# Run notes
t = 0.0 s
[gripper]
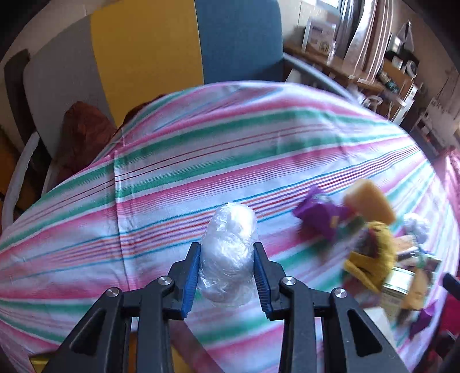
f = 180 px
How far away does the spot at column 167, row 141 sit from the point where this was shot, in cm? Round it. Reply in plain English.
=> Close to 21 centimeters.
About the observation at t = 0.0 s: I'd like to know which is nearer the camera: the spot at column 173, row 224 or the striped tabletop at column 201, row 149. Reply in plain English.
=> Pretty sure it's the spot at column 173, row 224.
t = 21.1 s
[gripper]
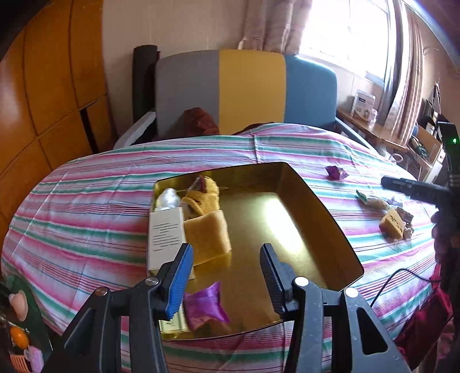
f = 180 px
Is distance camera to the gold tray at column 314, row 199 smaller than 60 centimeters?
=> yep
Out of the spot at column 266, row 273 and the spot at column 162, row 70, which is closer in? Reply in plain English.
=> The spot at column 266, row 273 is the nearer one.
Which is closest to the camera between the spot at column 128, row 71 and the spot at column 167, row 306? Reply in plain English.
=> The spot at column 167, row 306, by the look of it.
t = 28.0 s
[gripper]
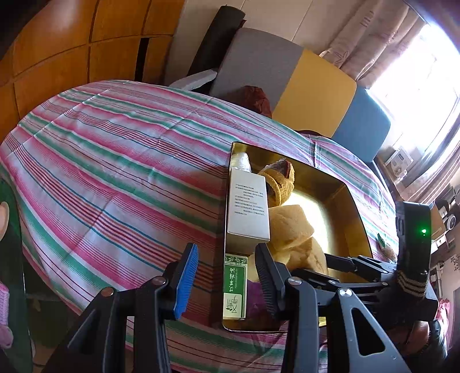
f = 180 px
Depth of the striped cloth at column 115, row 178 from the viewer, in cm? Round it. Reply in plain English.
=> It's 23 centimeters away.
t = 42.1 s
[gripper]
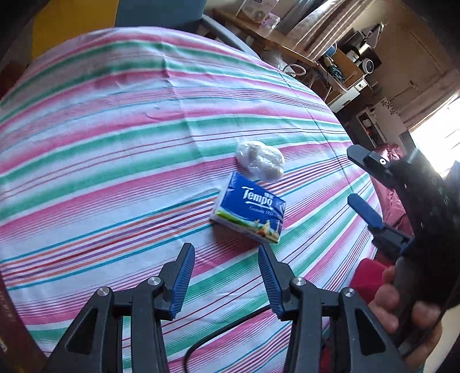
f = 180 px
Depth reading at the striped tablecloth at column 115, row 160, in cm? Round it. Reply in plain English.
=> 16 centimeters or so.
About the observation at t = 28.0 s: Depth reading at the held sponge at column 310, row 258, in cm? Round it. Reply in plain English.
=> Approximately 18 centimeters.
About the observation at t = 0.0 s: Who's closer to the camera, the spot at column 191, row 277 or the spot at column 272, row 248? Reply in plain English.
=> That's the spot at column 191, row 277.
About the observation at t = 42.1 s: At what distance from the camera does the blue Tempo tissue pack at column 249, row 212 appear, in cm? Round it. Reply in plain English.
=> Roughly 17 centimeters from the viewpoint.
